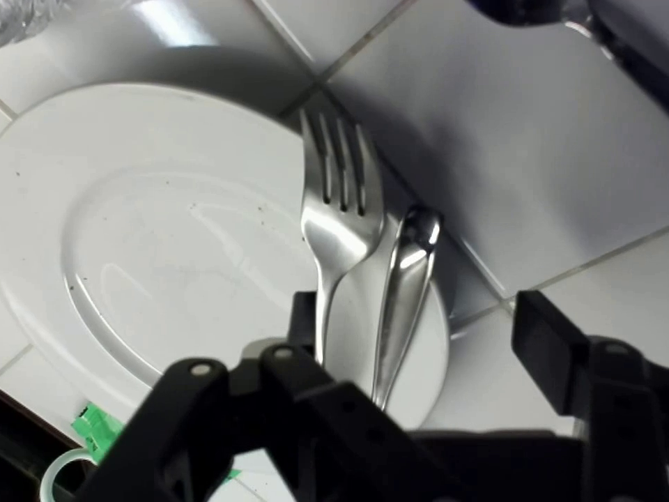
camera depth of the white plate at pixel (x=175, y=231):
209 millimeters
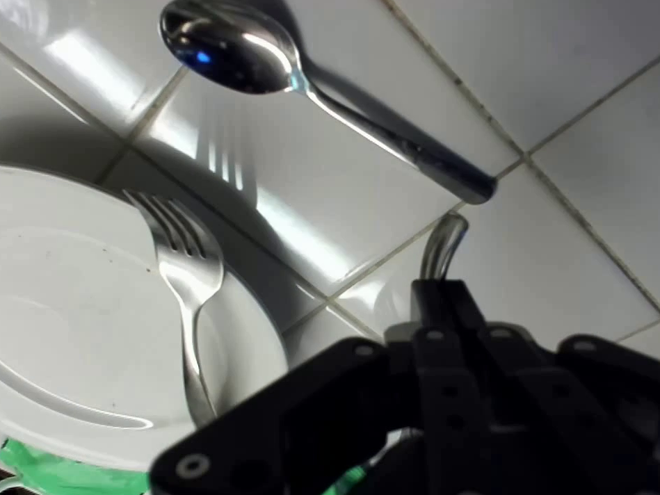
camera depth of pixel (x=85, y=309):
256 millimeters
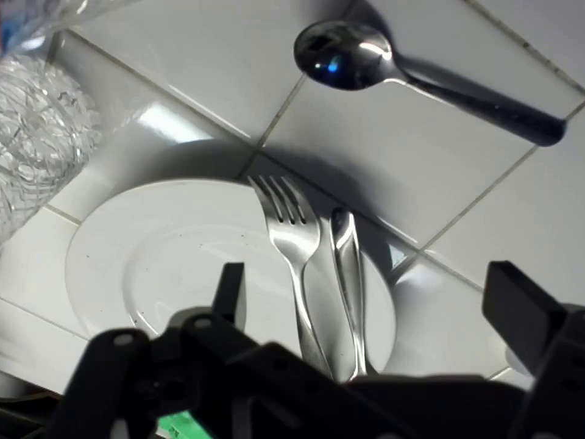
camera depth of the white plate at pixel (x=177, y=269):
277 millimeters
